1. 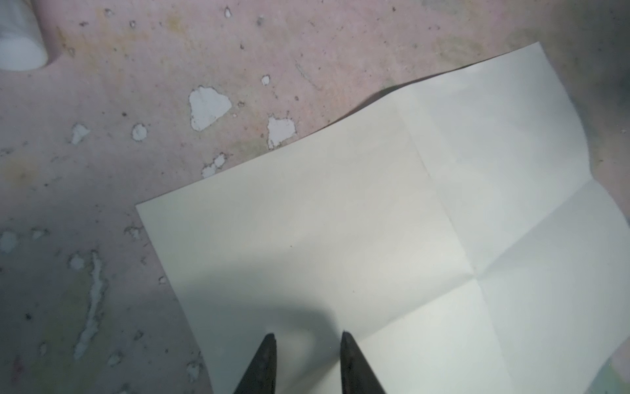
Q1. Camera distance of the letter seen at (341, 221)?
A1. That's 4.4 inches.

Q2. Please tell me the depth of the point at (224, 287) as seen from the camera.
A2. Close to 4.0 inches.

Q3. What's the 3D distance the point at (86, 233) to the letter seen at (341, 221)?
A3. roughly 4.4 inches

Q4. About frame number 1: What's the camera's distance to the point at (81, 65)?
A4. About 3.8 inches.

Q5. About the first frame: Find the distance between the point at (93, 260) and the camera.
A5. That's 3.7 inches.

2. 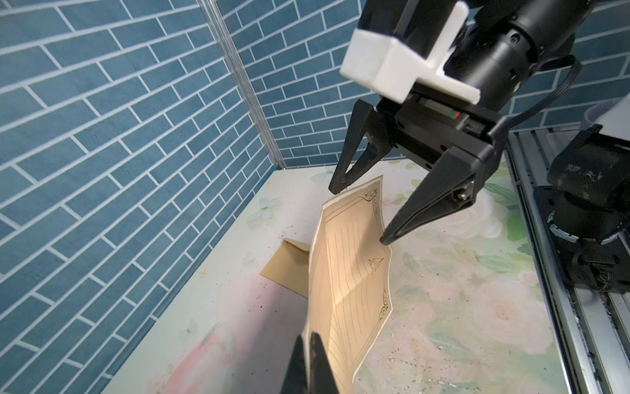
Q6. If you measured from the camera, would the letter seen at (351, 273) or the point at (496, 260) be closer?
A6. That's the letter seen at (351, 273).

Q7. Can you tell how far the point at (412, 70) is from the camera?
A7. It's roughly 4.4 inches from the lens.

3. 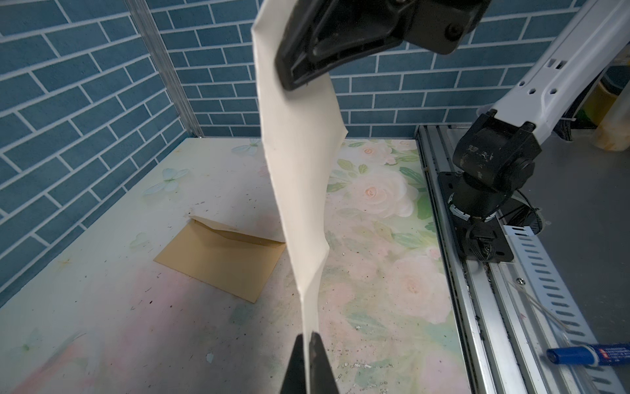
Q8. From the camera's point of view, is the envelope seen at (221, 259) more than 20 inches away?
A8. No.

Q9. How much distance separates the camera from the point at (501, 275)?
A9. The depth is 12.6 inches.

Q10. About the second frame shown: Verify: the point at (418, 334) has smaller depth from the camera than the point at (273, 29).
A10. Yes.

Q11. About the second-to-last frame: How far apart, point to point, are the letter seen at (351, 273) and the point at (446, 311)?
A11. My estimate is 8.5 inches.

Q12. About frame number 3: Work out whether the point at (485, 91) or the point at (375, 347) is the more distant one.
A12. Looks like the point at (485, 91).

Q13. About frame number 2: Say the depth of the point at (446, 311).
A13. It's roughly 13.3 inches from the lens.

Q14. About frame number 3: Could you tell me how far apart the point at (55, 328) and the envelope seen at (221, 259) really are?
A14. Best guess: 10.3 inches.

